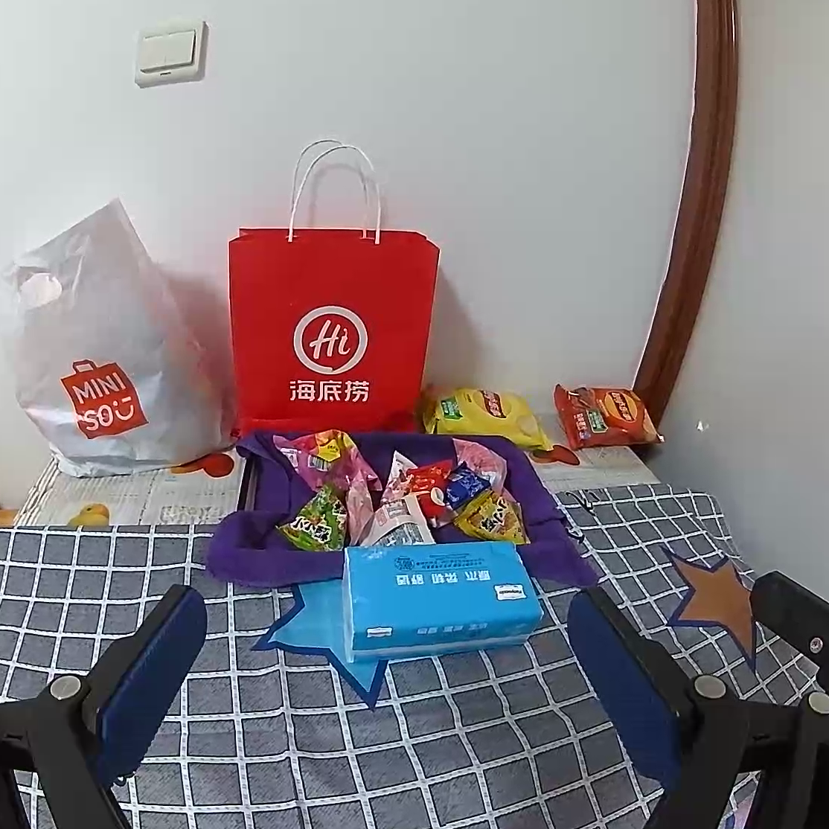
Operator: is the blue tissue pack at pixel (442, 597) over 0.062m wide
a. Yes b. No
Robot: a.
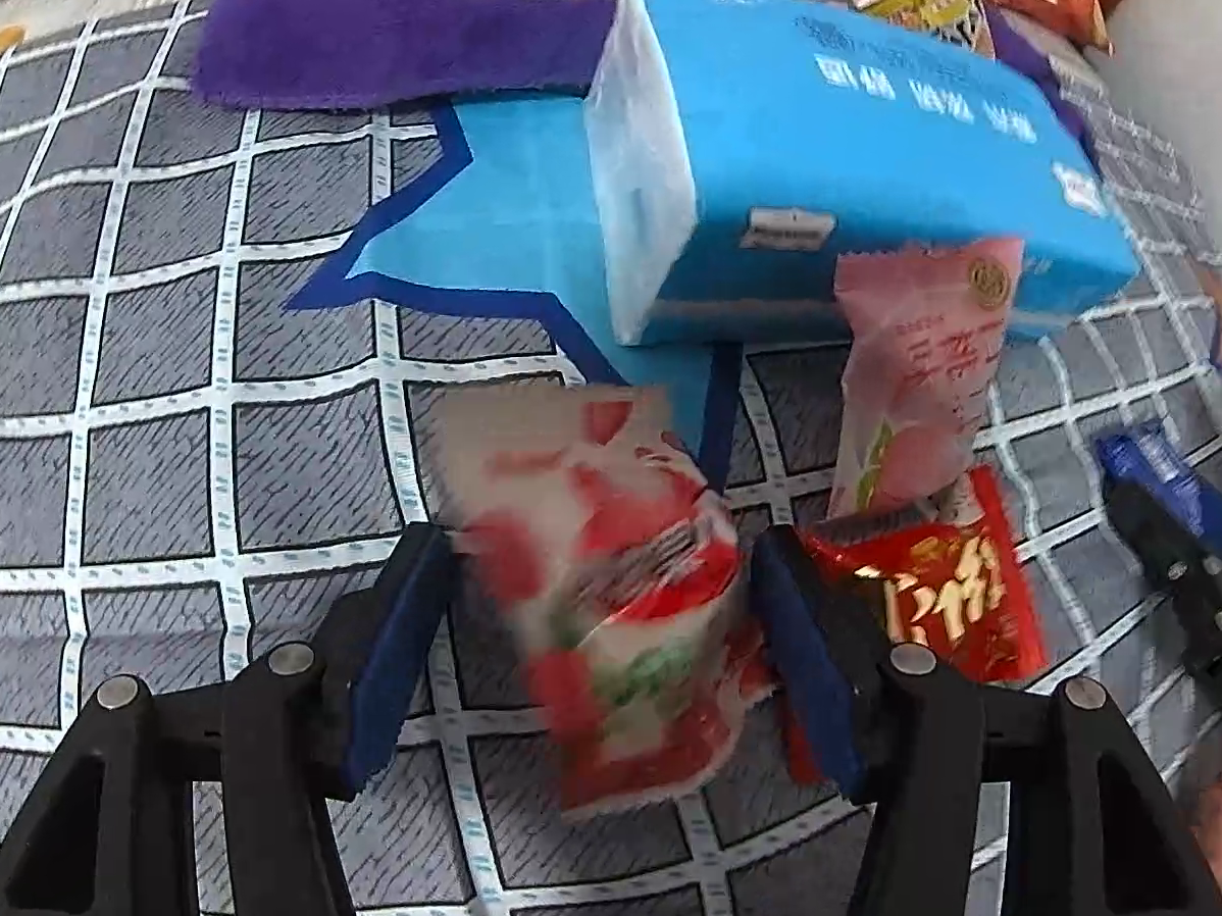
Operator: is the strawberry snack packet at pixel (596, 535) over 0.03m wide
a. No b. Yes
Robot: b.
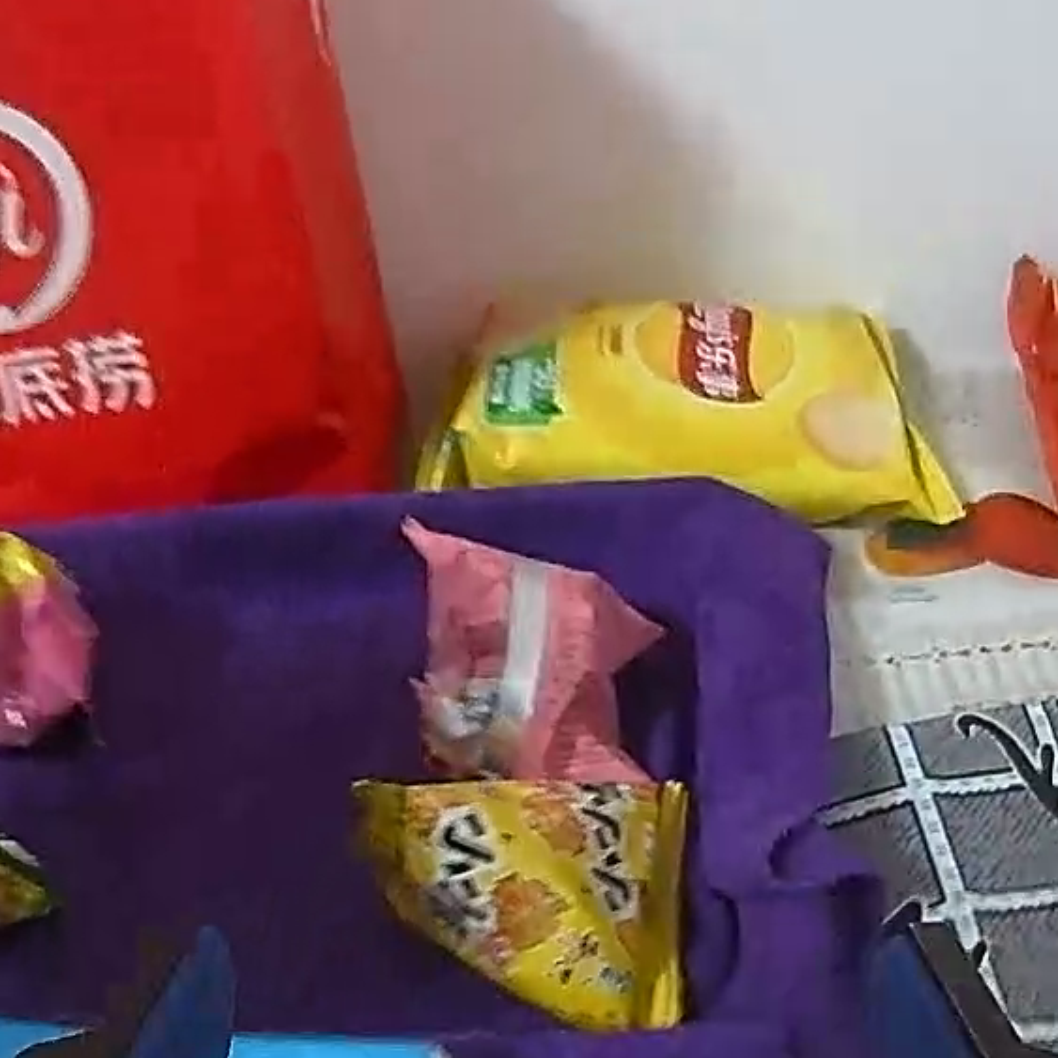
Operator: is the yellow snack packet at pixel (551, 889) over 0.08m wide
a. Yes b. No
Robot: b.
